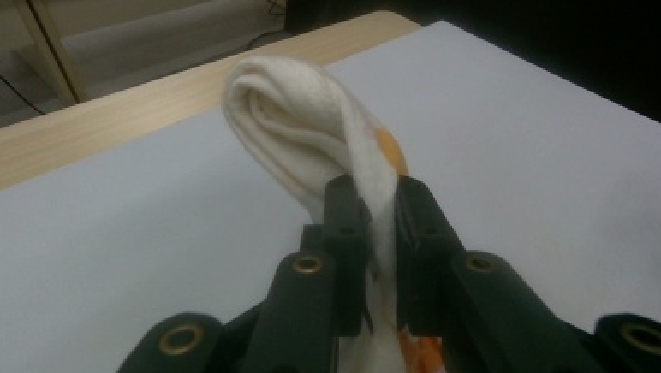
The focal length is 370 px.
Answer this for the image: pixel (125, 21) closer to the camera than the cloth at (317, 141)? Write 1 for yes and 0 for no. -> 0
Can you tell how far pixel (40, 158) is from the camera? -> About 304 mm from the camera.
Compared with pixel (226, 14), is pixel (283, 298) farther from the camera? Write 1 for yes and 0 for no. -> 0
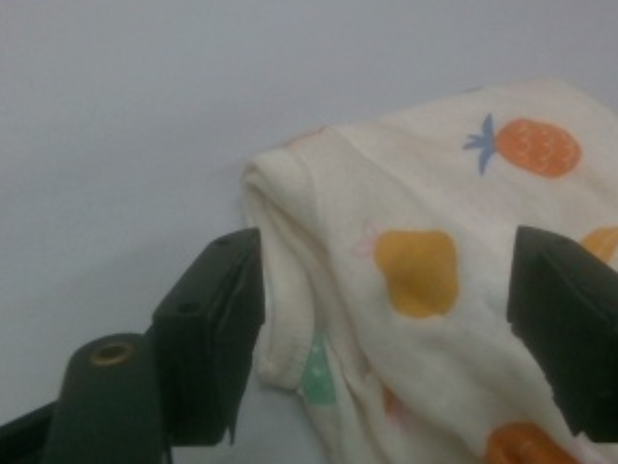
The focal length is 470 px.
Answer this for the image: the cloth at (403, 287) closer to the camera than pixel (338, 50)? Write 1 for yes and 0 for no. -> 1
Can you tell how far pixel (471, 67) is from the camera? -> About 205 mm from the camera.
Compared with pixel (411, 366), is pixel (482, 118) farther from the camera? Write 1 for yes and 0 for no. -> 1
